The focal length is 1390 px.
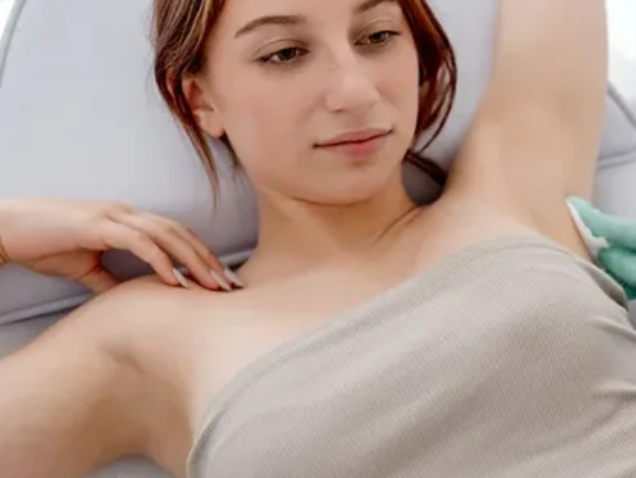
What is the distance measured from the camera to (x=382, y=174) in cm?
121

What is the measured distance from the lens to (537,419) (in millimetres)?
1103

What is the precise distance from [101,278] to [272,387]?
9.9 inches

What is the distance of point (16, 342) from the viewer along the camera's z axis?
4.30ft

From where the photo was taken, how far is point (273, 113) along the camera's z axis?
118 centimetres

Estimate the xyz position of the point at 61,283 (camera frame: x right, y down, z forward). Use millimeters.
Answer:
(-236, 40, 1326)

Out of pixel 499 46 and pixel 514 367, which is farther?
pixel 499 46

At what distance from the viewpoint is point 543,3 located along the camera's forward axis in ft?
4.47

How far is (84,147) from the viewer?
4.31 ft

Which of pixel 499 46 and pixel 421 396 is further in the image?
pixel 499 46

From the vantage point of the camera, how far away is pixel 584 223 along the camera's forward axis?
1.30 metres

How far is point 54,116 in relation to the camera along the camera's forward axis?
1.32 meters

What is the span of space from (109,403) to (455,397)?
309mm

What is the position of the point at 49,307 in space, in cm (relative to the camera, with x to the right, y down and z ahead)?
(-25, 6, 134)

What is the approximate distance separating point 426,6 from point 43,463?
51 centimetres

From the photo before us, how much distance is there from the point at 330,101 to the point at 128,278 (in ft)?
0.98

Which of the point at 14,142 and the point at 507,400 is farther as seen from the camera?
the point at 14,142

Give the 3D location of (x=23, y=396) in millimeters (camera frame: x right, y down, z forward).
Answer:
(-241, 128, 1186)

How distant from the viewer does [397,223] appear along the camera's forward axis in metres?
1.31

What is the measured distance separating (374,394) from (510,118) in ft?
1.18

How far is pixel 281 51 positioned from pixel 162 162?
20 cm
